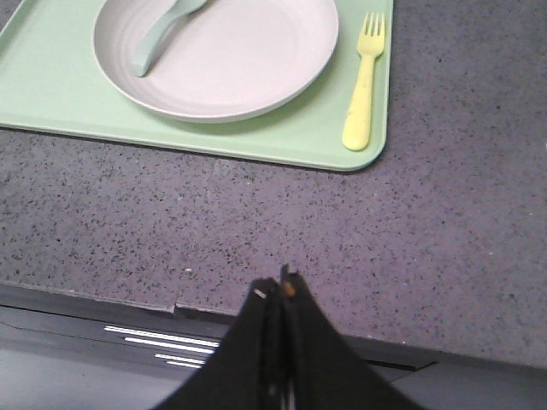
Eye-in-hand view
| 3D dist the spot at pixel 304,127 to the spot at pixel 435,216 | 5.1 inches. |
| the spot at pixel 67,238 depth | 12.8 inches. |
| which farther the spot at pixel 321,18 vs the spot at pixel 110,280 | The spot at pixel 321,18. |
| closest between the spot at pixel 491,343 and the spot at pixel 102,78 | The spot at pixel 491,343. |
